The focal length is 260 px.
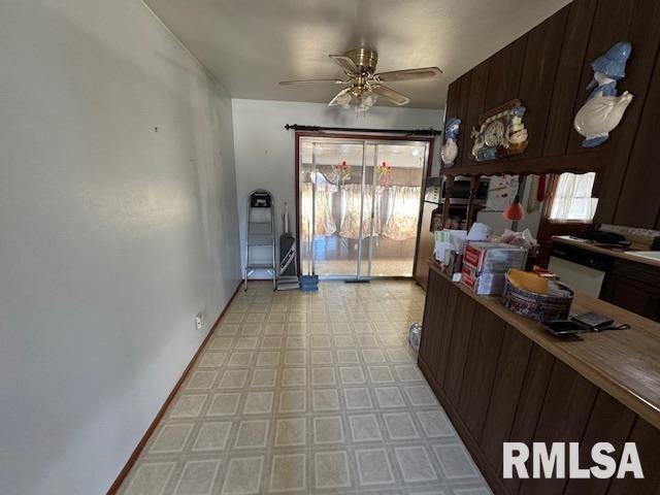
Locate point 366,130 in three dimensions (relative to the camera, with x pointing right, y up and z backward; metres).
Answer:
(0.49, 1.56, -3.45)

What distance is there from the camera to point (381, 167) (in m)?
3.71

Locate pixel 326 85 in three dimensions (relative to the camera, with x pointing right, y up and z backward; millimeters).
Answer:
(-37, 1672, -2666)

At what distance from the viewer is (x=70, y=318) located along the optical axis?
976 millimetres

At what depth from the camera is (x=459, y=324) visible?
5.28 ft

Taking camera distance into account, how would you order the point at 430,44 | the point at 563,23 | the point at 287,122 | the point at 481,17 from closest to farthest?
the point at 563,23 → the point at 481,17 → the point at 430,44 → the point at 287,122

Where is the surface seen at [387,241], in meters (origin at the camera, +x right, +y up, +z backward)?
(0.91, 0.09, -4.13)

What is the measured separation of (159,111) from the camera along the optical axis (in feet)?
5.17

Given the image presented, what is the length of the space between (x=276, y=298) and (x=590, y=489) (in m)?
2.92

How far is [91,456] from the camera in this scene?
42.6 inches

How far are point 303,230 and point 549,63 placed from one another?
121 inches

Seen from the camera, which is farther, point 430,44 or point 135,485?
point 430,44

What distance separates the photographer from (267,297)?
334cm

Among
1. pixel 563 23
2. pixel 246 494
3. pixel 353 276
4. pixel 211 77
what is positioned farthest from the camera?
pixel 353 276

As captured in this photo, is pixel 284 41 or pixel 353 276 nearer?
pixel 284 41

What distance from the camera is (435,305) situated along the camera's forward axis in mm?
1912

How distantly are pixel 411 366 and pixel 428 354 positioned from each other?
231 mm

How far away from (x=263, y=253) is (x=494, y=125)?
10.1 feet

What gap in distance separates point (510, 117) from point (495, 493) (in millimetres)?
1815

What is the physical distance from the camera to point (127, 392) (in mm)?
1304

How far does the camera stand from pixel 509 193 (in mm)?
2322

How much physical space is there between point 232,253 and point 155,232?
175 cm

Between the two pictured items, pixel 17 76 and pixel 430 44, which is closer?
pixel 17 76
